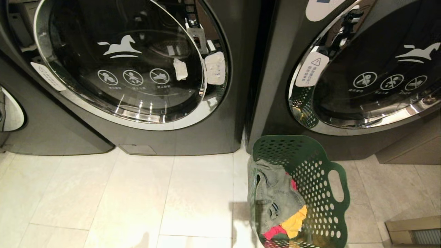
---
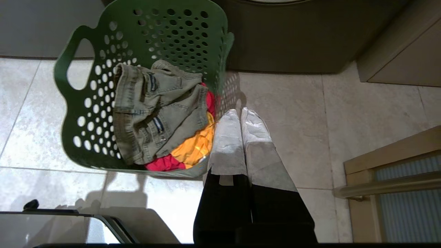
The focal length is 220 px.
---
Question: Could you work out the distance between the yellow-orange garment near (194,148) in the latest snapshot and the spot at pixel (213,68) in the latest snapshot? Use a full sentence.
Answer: distance from the yellow-orange garment near (194,148) in the latest snapshot to the spot at pixel (213,68) in the latest snapshot is roughly 24.7 cm

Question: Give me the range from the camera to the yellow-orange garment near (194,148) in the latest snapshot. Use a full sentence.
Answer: The depth of the yellow-orange garment near (194,148) in the latest snapshot is 60.0 cm.

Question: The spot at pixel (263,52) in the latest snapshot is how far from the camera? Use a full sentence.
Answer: From where the picture was taken, the spot at pixel (263,52) in the latest snapshot is about 67.6 cm away.

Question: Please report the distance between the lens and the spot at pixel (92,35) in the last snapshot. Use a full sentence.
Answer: Looking through the camera, the spot at pixel (92,35) in the last snapshot is about 44.1 cm away.

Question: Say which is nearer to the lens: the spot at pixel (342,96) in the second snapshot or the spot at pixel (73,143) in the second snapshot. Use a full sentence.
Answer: The nearer to the camera, of the spot at pixel (342,96) in the second snapshot and the spot at pixel (73,143) in the second snapshot, is the spot at pixel (73,143) in the second snapshot.

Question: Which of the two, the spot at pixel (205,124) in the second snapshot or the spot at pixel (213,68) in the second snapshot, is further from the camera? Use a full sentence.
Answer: In terms of distance to the camera, between the spot at pixel (205,124) in the second snapshot and the spot at pixel (213,68) in the second snapshot the larger belongs to the spot at pixel (213,68) in the second snapshot.

